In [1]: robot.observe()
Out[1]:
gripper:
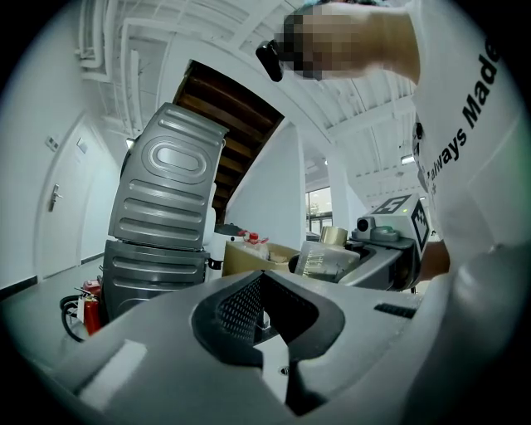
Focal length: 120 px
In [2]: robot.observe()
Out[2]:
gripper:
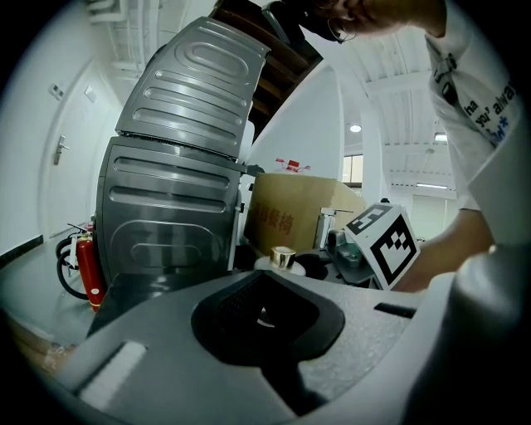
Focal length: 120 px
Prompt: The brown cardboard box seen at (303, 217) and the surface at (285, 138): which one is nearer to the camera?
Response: The brown cardboard box seen at (303, 217).

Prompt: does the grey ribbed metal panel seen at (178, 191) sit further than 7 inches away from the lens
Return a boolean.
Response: True

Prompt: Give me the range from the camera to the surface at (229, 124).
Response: 17.0 inches.

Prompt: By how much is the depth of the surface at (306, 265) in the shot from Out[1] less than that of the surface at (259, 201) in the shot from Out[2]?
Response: 25.6 inches.

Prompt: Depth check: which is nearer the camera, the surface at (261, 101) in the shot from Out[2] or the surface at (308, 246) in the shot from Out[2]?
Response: The surface at (308, 246) in the shot from Out[2].

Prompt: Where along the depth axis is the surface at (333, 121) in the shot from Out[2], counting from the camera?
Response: 37.3 inches.

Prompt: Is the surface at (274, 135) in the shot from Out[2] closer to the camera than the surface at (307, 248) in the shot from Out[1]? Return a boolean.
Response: False

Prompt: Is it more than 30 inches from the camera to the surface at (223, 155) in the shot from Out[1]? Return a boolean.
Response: True

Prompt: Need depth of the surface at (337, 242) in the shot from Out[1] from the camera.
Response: 4.8 inches.

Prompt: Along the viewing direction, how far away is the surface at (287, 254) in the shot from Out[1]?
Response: 44.1 inches.

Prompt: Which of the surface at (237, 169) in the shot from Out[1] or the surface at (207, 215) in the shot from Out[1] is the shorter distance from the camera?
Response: The surface at (207, 215) in the shot from Out[1].

